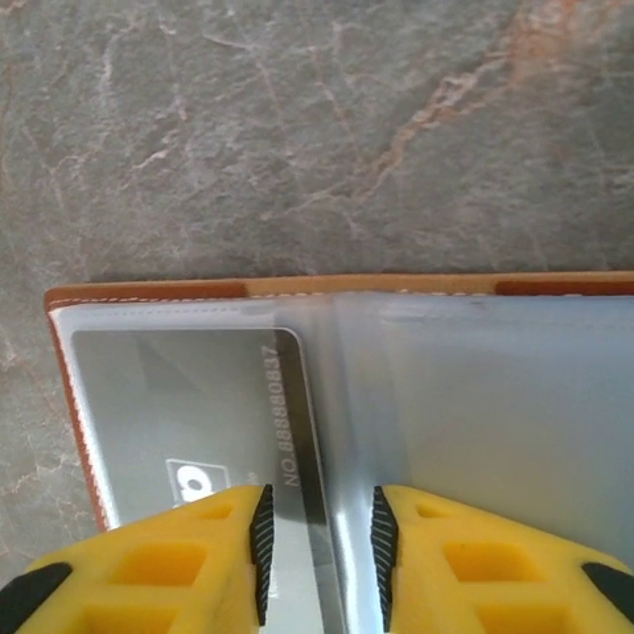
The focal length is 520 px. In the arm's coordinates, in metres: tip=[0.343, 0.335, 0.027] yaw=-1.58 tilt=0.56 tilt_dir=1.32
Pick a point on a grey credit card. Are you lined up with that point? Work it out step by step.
Grey credit card: pixel (193, 412)
Spot straight below the gripper: (325, 506)
Error right in the image ~ -0.027 m
Error up in the image ~ 0.013 m
Image right, in the arm's axes = (cos(yaw), sin(yaw)) = (cos(-1.58), sin(-1.58)) = (-0.009, -1.000)
Image up, in the arm's axes = (-sin(yaw), cos(yaw)) = (1.000, -0.009)
Move = error right * image right + error up * image up = -0.027 * (-0.009, -1.000) + 0.013 * (1.000, -0.009) = (0.013, 0.027) m
Goal = tip + move = (0.343, 0.335) + (0.013, 0.027) = (0.356, 0.362) m
Distance to move = sqrt(0.013**2 + 0.027**2) = 0.030 m
Lined up (within 0.02 m)? 0.030 >= 0.02, so no
